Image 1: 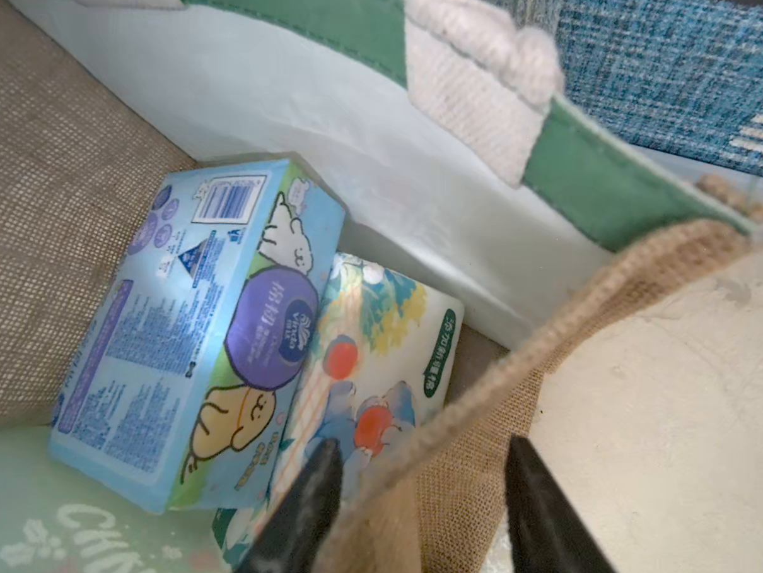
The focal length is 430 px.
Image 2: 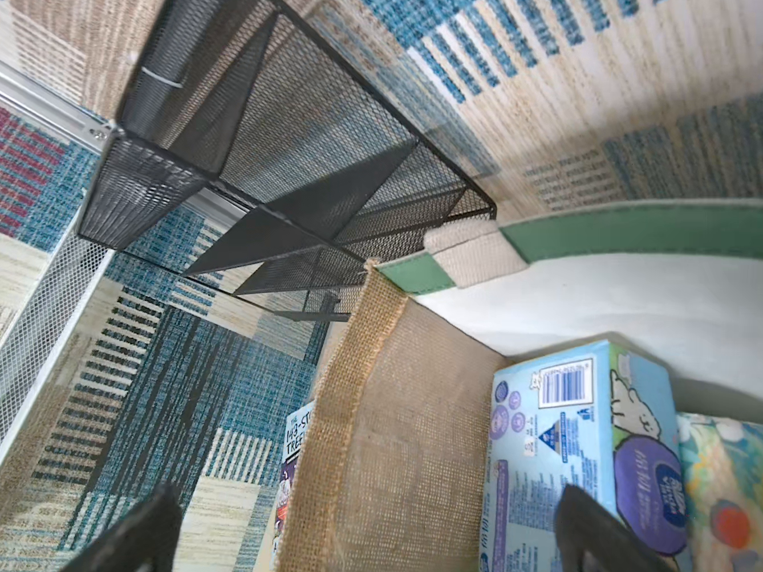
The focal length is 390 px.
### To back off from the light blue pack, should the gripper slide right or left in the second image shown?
left

